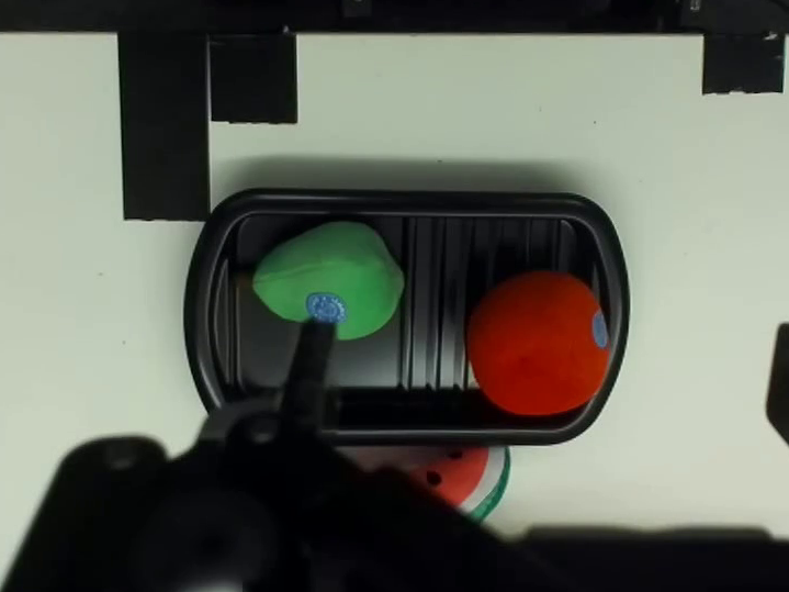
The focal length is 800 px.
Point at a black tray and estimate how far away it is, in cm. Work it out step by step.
Position in the image: (466, 239)
Edges: (405, 442), (408, 192)
Apparent size = √((408 - 405)² + (442 - 192)²) = 250 px
Real size ≈ 15.2 cm
Distance = focal length · real size / apparent size = 800 · 15.2 / 250 = 48.6 cm
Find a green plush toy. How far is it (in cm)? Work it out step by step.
Position in the image: (330, 272)
Edges: (281, 316), (388, 250)
Apparent size = √((388 - 281)² + (316 - 250)²) = 126 px
Real size ≈ 7.2 cm
Distance = focal length · real size / apparent size = 800 · 7.2 / 126 = 45.7 cm
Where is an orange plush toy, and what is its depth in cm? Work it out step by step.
Position in the image: (536, 338)
Edges: (524, 274), (552, 413)
Apparent size = √((552 - 524)² + (413 - 274)²) = 142 px
Real size ≈ 7.7 cm
Distance = focal length · real size / apparent size = 800 · 7.7 / 142 = 43.4 cm
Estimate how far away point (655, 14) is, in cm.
50.0
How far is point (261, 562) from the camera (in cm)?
11.7
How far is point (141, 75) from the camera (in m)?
0.462
